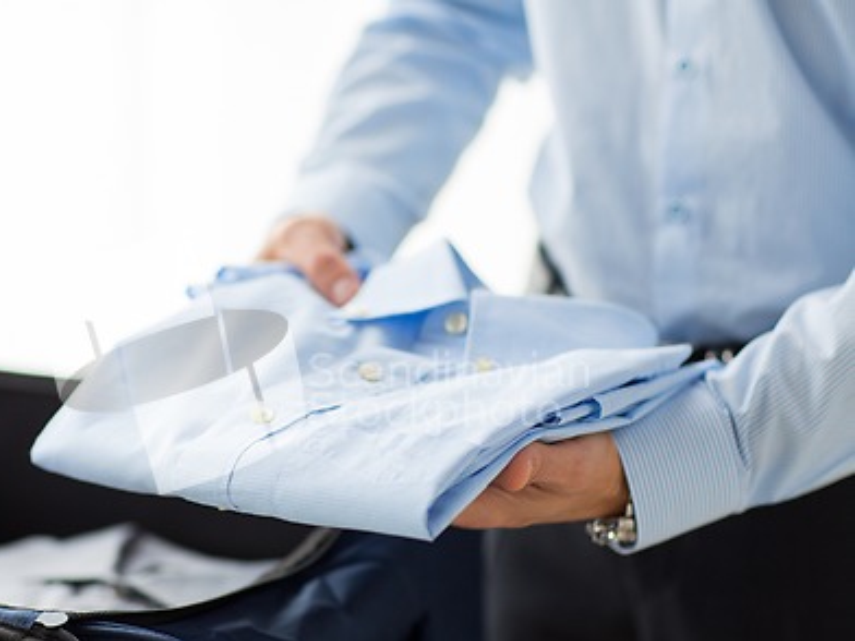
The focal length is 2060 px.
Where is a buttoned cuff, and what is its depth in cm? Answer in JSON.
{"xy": [683, 465], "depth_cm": 122.5}
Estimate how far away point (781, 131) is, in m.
1.313
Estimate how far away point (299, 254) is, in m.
1.433
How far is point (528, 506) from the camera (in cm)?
119.9
